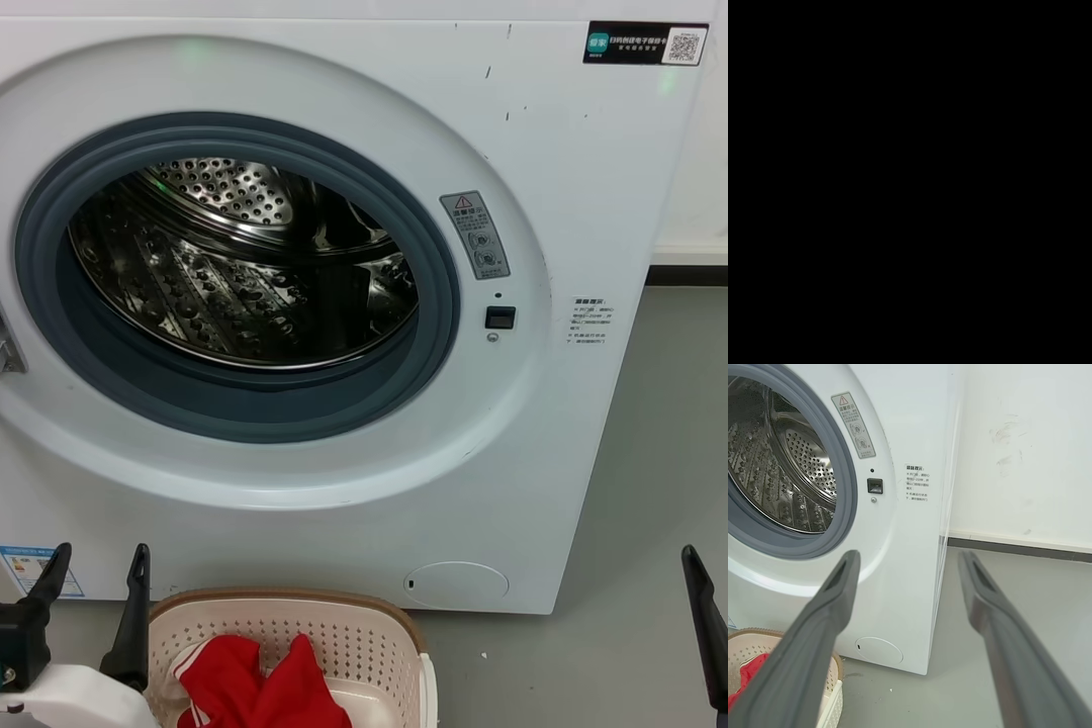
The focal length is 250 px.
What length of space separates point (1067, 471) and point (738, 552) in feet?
3.232

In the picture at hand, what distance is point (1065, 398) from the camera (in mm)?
723

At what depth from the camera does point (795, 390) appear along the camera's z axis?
1.030 ft

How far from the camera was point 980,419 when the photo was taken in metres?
0.811

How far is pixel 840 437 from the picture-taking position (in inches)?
13.34

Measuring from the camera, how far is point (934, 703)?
0.575 meters

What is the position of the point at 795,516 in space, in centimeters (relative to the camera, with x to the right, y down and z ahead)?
(-33.8, -8.7, 72.7)

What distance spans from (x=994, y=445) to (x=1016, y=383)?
186 millimetres

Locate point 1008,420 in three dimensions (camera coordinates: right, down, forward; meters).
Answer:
(0.316, -0.402, 0.793)

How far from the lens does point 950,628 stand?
751 millimetres

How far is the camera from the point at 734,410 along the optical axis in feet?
1.839

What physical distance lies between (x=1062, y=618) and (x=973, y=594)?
854mm

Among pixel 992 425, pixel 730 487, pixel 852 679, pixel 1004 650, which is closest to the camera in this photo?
pixel 1004 650

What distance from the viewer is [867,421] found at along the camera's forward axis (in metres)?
0.318

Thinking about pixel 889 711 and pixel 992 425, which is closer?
pixel 889 711

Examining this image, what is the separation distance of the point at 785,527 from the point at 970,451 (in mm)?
656

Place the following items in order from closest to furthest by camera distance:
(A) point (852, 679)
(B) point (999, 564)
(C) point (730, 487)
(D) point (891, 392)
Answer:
1. (D) point (891, 392)
2. (C) point (730, 487)
3. (A) point (852, 679)
4. (B) point (999, 564)

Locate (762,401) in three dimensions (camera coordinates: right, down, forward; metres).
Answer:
(-0.408, -0.400, 0.659)

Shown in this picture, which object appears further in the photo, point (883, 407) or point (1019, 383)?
point (1019, 383)

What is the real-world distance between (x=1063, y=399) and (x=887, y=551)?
2.415 feet

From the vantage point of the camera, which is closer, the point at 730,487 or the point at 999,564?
the point at 730,487

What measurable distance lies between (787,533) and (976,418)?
0.680 metres

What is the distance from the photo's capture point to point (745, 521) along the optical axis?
51.3 cm
